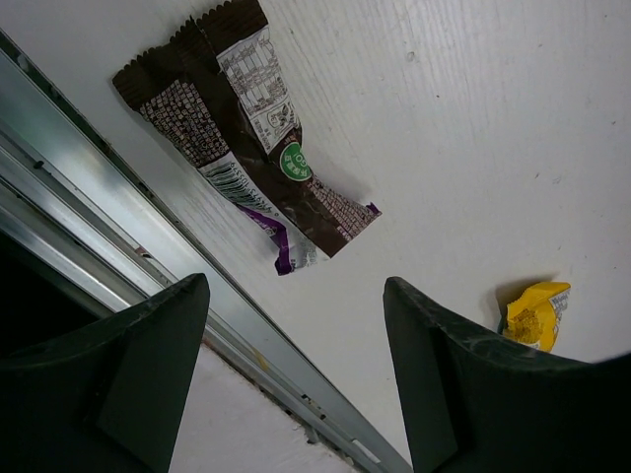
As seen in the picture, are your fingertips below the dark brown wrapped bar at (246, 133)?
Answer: Yes
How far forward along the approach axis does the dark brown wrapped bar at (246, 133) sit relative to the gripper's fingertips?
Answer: 2 inches
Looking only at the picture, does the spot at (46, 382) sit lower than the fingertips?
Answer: Yes
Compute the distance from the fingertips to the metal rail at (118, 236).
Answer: 4 inches
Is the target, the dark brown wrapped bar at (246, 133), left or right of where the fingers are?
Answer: Left
